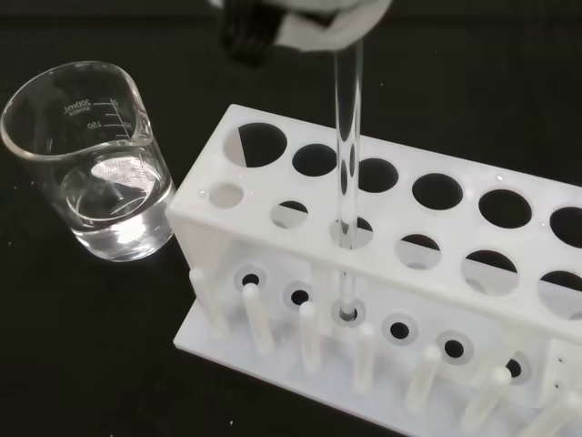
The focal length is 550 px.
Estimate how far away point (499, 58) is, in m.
0.413
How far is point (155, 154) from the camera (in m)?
0.295
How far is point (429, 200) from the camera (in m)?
0.344
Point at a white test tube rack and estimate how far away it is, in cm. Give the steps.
Location: (451, 318)
Opposite edges: (352, 414), (415, 150)
Size in pixels = √((415 - 352)² + (414 - 150)²) = 271 px
Physical size ≈ 13.2 cm
Depth = focal length · physical size / size in pixels = 550 · 13.2 / 271 = 26.8 cm
